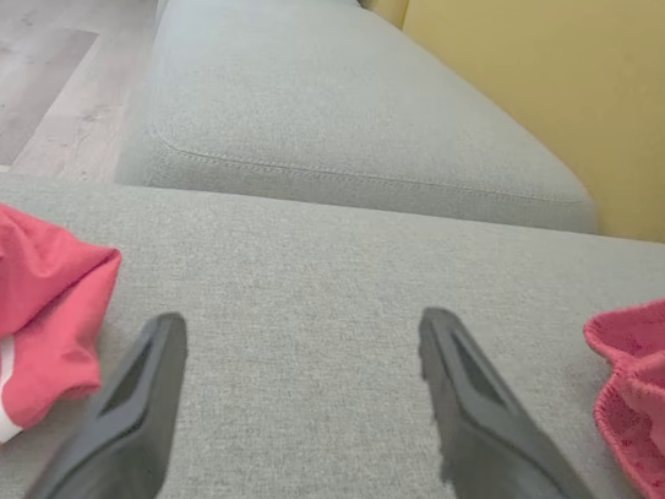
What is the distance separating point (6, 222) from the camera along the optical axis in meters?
0.248

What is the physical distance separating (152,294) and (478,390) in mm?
243

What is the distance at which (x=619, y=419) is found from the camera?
0.257m

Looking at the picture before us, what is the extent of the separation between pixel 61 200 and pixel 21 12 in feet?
7.424

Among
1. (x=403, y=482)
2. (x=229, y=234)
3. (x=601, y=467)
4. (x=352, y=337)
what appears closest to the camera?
(x=403, y=482)

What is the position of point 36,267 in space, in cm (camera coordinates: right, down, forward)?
(-12.1, 0.7, 23.7)

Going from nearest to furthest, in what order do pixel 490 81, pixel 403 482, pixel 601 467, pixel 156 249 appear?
pixel 403 482 → pixel 601 467 → pixel 156 249 → pixel 490 81

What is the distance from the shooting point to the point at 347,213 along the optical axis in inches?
18.32

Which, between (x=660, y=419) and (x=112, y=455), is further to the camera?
(x=660, y=419)

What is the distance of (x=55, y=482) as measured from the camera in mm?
67

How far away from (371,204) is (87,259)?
1.381 feet

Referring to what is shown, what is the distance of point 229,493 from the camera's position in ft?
0.697

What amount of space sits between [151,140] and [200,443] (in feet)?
1.493

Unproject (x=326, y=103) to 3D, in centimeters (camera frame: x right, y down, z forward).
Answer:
(-0.8, -17.0, 71.0)

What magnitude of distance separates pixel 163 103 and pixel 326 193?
8.68 inches

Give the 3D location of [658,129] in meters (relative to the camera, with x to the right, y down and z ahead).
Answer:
(0.375, -0.138, 0.714)

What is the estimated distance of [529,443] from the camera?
77 mm

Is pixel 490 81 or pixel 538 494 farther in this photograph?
pixel 490 81

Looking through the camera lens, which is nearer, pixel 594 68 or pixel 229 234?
pixel 229 234

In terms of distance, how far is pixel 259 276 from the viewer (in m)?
0.336

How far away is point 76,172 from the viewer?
1197mm

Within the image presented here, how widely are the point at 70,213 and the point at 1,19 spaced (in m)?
2.178

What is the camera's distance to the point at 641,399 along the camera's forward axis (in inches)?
9.57
